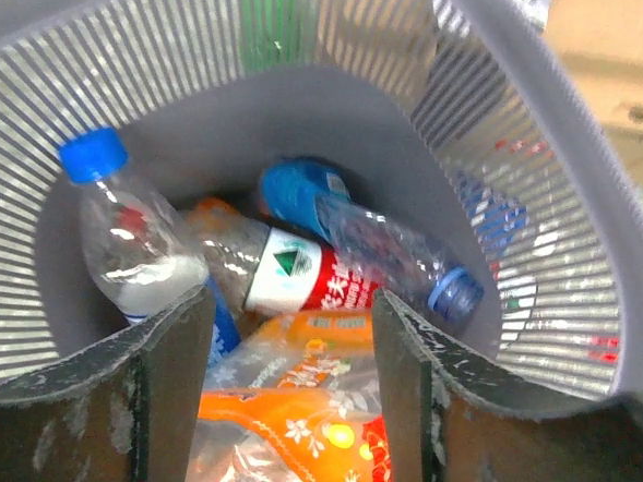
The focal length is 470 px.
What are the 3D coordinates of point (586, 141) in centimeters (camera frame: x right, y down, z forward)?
(10.0, -3.8, 18.0)

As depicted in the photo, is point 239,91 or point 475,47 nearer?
point 475,47

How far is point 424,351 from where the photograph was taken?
0.092 m

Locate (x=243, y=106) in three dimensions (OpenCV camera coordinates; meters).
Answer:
(-0.048, -0.084, 0.292)

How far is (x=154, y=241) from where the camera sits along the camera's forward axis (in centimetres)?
24.6

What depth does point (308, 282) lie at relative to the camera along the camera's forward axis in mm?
316

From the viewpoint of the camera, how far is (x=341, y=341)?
0.851ft

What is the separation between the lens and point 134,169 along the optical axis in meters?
0.245

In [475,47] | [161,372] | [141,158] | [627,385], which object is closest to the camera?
[161,372]

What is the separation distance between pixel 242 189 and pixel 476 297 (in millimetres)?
210

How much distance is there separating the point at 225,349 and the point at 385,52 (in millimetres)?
198

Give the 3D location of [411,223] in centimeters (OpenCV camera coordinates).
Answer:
(6.0, -1.2, 32.0)

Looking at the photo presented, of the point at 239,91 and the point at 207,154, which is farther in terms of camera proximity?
the point at 207,154

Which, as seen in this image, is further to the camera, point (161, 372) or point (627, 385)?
point (627, 385)

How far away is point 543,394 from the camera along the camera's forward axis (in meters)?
0.071

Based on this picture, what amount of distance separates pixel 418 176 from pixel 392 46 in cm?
7.7

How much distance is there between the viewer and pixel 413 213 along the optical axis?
0.315 metres

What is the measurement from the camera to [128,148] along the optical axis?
0.892 feet

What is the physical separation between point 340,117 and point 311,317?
5.21 inches

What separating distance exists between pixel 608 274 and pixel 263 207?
237 mm

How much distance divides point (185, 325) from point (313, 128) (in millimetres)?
240

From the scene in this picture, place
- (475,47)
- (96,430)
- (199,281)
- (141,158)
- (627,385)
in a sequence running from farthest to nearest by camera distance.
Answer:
(141,158) > (199,281) > (475,47) > (627,385) > (96,430)

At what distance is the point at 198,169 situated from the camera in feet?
1.103
